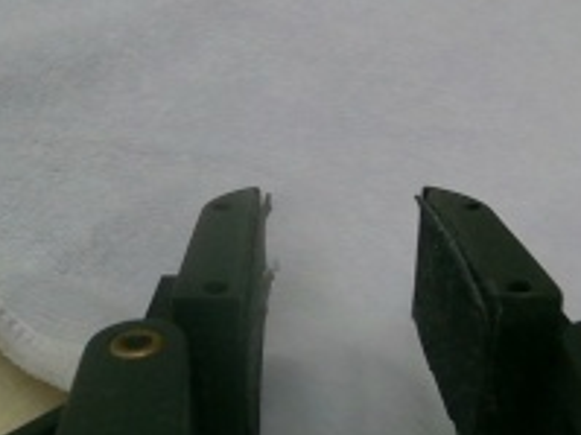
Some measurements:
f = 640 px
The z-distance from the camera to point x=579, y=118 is 20.1 cm.
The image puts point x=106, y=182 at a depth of 14.2 cm.
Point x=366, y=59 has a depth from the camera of 19.5 cm.
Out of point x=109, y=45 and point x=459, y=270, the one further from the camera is point x=109, y=45.
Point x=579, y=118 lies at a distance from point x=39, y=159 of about 16.1 cm.
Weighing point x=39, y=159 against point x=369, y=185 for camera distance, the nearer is point x=39, y=159.
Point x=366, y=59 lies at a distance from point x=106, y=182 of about 9.3 cm.
